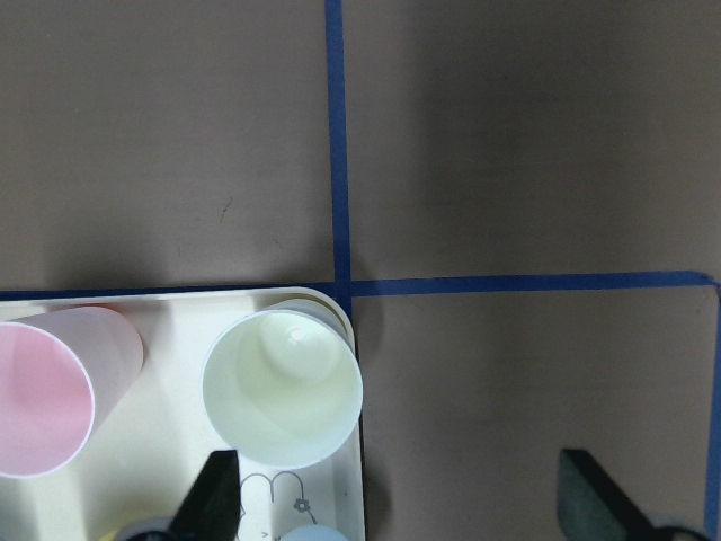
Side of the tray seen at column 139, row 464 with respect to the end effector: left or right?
left
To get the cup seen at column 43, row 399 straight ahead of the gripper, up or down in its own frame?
down
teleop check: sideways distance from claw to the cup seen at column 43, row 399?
19.6 centimetres left
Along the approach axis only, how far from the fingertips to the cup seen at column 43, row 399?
13.3 centimetres
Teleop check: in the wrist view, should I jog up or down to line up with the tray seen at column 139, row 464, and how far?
8.7 centimetres down
